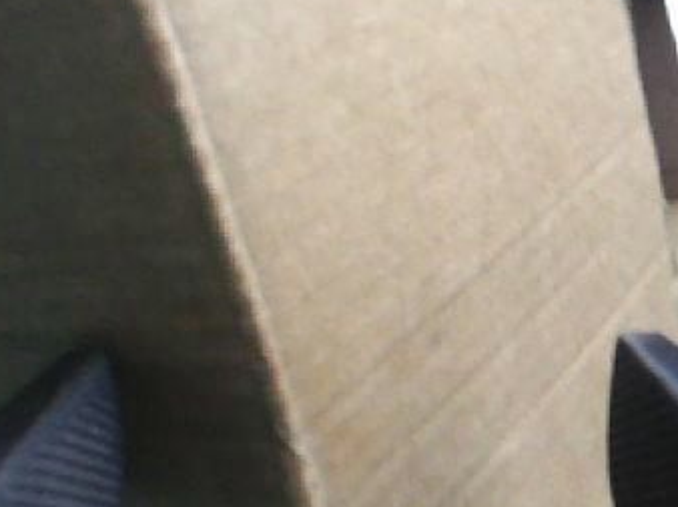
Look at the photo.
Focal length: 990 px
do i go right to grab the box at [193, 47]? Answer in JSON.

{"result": false}

